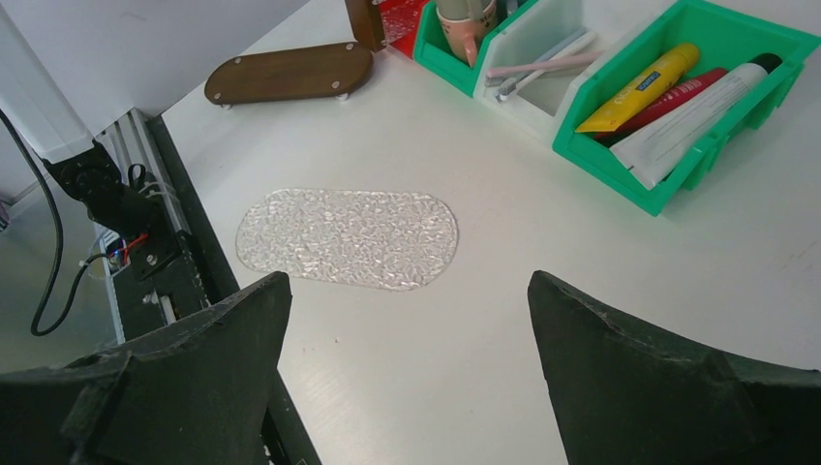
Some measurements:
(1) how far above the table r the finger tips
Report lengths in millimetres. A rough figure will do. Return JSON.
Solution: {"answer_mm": 255}
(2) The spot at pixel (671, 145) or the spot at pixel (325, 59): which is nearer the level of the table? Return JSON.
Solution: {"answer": "spot at pixel (325, 59)"}
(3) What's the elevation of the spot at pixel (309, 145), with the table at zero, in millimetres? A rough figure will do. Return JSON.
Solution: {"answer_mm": 0}
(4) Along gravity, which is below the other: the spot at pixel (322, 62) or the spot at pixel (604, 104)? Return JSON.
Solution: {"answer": "spot at pixel (322, 62)"}
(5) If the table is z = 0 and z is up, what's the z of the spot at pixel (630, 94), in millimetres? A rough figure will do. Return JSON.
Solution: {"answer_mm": 60}
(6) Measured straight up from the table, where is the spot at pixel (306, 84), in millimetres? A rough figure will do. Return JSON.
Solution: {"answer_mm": 25}
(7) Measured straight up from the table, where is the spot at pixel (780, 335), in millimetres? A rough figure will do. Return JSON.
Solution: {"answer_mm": 0}
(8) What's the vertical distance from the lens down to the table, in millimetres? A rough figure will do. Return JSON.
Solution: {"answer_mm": 387}
